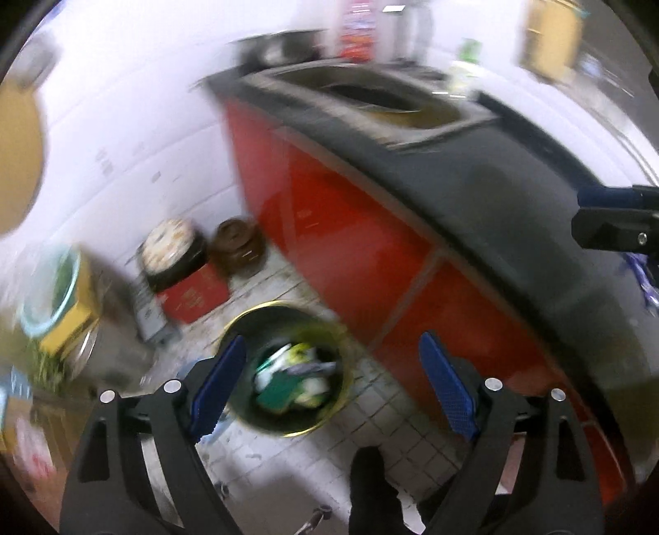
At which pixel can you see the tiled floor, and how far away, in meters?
(412, 416), 0.767 meters

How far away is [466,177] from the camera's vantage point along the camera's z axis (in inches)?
10.84

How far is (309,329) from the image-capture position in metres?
0.551

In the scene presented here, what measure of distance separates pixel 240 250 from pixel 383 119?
688mm

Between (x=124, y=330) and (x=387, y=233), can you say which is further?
(x=124, y=330)

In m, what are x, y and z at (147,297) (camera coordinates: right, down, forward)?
(-0.734, 0.121, 0.813)

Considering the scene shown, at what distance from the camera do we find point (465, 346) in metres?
0.367

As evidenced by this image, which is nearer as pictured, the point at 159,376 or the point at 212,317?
the point at 159,376

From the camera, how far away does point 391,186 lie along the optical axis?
0.868 ft

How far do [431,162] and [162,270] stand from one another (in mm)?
811

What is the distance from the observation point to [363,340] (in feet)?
2.568

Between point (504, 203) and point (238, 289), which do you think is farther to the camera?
point (238, 289)

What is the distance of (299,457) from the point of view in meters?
0.685

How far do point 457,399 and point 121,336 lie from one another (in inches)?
38.42

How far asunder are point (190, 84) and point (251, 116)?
0.993 feet

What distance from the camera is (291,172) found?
0.521 m

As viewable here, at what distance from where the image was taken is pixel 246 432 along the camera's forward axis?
72.0 cm

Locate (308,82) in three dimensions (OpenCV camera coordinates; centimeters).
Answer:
(-5.9, -50.5, 55.2)
